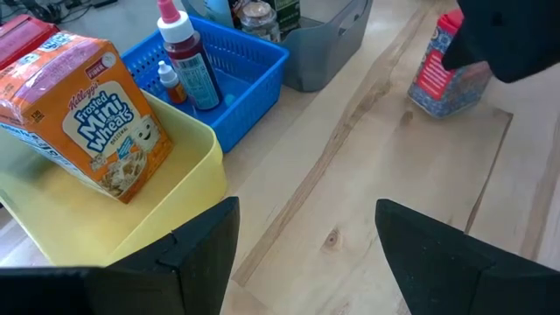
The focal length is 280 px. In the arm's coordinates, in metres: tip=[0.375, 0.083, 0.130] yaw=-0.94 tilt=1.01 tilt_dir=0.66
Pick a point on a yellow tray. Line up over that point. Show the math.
Yellow tray: pixel (132, 214)
Spot straight below the gripper: (305, 288)
Gap right in the image ≈ -0.150 m
Gap up in the image ≈ 0.062 m
Image right, in the arm's axes = (cos(yaw), sin(yaw)) = (cos(-0.94), sin(-0.94)) = (0.590, -0.808)
Image up, in the arm's axes = (-sin(yaw), cos(yaw)) = (0.808, 0.590)
Move = gap right × image right + gap up × image up = -0.150 × (0.590, -0.808) + 0.062 × (0.808, 0.590) = (-0.038, 0.158) m
Goal = tip + move = (0.375, 0.083) + (-0.038, 0.158) = (0.337, 0.241) m
Length of the move = √((-0.038)² + 0.158²) = 0.163 m
Lined up already (within 0.02 m)? 0.163 ≥ 0.02, so no
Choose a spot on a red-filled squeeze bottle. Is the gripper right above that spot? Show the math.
Red-filled squeeze bottle: pixel (188, 61)
Spot straight below the gripper: (305, 288)
Gap right in the image ≈ -0.099 m
Gap up in the image ≈ 0.176 m
Image right, in the arm's axes = (cos(yaw), sin(yaw)) = (cos(-0.94), sin(-0.94)) = (0.590, -0.808)
Image up, in the arm's axes = (-sin(yaw), cos(yaw)) = (0.808, 0.590)
Move = gap right × image right + gap up × image up = -0.099 × (0.590, -0.808) + 0.176 × (0.808, 0.590) = (0.084, 0.184) m
Goal = tip + move = (0.375, 0.083) + (0.084, 0.184) = (0.459, 0.267) m
Length of the move = √(0.084² + 0.184²) = 0.202 m
Lined up (within 0.02 m)? 0.202 ≥ 0.02, so no
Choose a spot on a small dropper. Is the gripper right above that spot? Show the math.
Small dropper: pixel (168, 80)
Spot straight below the gripper: (305, 288)
Gap right in the image ≈ -0.133 m
Gap up in the image ≈ 0.193 m
Image right, in the arm's axes = (cos(yaw), sin(yaw)) = (cos(-0.94), sin(-0.94)) = (0.590, -0.808)
Image up, in the arm's axes = (-sin(yaw), cos(yaw)) = (0.808, 0.590)
Move = gap right × image right + gap up × image up = -0.133 × (0.590, -0.808) + 0.193 × (0.808, 0.590) = (0.077, 0.221) m
Goal = tip + move = (0.375, 0.083) + (0.077, 0.221) = (0.452, 0.304) m
Length of the move = √(0.077² + 0.221²) = 0.234 m
Lined up (within 0.02 m)? 0.234 ≥ 0.02, so no
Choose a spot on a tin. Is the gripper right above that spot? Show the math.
Tin: pixel (443, 73)
Spot straight below the gripper: (305, 288)
Gap right in the image ≈ 0.121 m
Gap up in the image ≈ 0.150 m
Image right, in the arm's axes = (cos(yaw), sin(yaw)) = (cos(-0.94), sin(-0.94)) = (0.590, -0.808)
Image up, in the arm's axes = (-sin(yaw), cos(yaw)) = (0.808, 0.590)
Move = gap right × image right + gap up × image up = 0.121 × (0.590, -0.808) + 0.150 × (0.808, 0.590) = (0.193, -0.009) m
Goal = tip + move = (0.375, 0.083) + (0.193, -0.009) = (0.568, 0.074) m
Length of the move = √(0.193² + (-0.009)²) = 0.193 m
Lined up (within 0.02 m)? 0.193 ≥ 0.02, so no
